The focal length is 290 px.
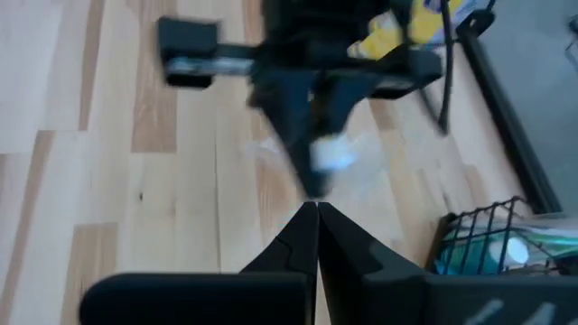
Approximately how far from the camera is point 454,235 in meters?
0.345

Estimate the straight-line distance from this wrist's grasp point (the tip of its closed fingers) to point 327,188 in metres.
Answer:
0.073

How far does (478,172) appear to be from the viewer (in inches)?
16.98

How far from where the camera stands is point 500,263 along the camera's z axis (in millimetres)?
263

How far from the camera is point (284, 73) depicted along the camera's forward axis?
16.4 centimetres

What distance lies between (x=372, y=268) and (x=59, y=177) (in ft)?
1.088

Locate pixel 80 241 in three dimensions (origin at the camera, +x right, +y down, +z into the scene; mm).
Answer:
(-193, 72, 270)

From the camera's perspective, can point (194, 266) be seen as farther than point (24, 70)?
No

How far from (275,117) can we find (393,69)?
0.288 ft

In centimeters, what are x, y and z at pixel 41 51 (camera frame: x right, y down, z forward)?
(-28.0, -12.6, 32.9)

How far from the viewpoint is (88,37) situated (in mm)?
351

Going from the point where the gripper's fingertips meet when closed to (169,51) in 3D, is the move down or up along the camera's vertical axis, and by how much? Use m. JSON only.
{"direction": "up", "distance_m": 0.073}

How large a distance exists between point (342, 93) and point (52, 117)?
309 millimetres

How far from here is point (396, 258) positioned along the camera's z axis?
6.4 centimetres

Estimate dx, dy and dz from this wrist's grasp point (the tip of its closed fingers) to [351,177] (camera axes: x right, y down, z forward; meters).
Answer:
(0.069, -0.001, 0.263)

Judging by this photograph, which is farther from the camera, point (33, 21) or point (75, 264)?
point (33, 21)

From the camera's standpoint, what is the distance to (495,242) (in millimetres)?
285

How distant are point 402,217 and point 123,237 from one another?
315 millimetres

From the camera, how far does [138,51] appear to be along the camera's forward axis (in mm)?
362

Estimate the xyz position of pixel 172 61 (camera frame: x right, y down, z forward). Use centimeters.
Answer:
(-6.1, -5.3, 15.3)

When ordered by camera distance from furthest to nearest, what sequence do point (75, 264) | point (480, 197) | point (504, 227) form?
point (480, 197) → point (504, 227) → point (75, 264)

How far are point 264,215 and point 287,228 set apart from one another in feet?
0.815

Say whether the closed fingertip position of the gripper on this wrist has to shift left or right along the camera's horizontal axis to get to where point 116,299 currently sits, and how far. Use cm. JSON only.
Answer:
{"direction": "left", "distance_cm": 3.1}

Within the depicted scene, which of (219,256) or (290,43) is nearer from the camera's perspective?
(290,43)

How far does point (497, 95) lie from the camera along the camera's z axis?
485 mm

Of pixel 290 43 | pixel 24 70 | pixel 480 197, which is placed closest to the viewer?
pixel 290 43

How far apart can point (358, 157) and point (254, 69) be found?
0.797ft
